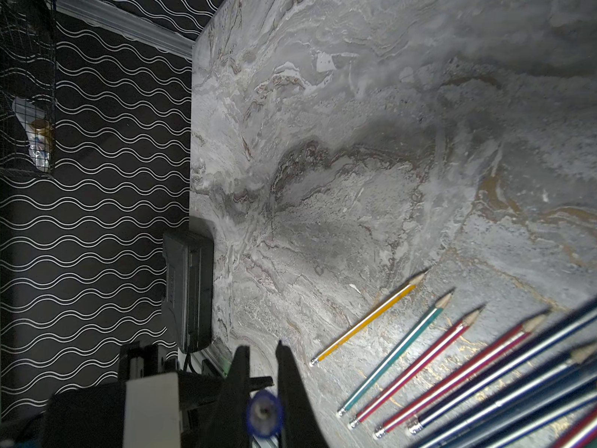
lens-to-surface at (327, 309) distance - 0.306 metres
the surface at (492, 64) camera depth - 0.195 metres
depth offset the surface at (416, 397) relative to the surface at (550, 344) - 0.059 metres
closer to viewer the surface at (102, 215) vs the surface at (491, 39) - the surface at (491, 39)
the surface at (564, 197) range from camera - 0.173 metres
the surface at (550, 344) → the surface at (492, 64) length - 0.179 metres
